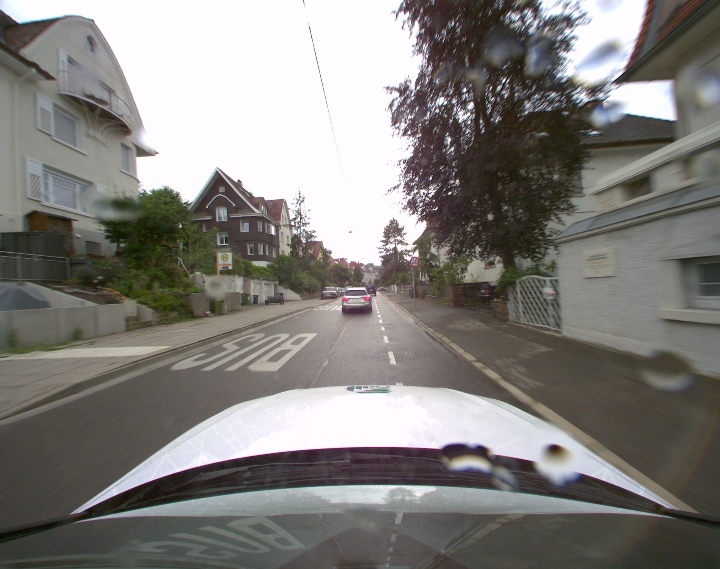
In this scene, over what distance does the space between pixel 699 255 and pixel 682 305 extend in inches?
27.9

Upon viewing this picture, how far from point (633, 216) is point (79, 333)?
43.9 ft

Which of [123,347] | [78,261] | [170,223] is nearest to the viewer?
[123,347]

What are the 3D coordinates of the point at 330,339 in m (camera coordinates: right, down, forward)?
(-0.97, 1.59, 7.66)

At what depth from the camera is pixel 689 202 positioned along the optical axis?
3.45 m

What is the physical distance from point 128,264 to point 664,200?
706 inches

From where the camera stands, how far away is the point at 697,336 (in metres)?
3.52

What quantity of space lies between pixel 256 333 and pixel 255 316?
13.1 feet

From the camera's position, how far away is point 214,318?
12.3 metres

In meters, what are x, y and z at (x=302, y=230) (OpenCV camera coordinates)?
(-9.70, -7.96, 41.55)

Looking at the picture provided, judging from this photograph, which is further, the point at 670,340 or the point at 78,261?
the point at 78,261

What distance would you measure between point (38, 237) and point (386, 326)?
13.3 m

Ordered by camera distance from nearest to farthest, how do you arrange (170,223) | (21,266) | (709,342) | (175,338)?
1. (709,342)
2. (175,338)
3. (21,266)
4. (170,223)

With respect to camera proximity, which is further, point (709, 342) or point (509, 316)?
point (509, 316)

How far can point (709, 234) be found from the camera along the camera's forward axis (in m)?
3.33

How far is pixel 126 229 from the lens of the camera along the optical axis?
473 inches

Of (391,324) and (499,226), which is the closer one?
(499,226)

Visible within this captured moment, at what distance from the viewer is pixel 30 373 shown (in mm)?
4534

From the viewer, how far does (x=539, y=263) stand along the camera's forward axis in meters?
8.23

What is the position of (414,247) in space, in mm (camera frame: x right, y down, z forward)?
(4683, -3293, 25460)

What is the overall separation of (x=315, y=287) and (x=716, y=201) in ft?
126

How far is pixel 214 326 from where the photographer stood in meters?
9.60

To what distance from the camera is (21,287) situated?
7577mm
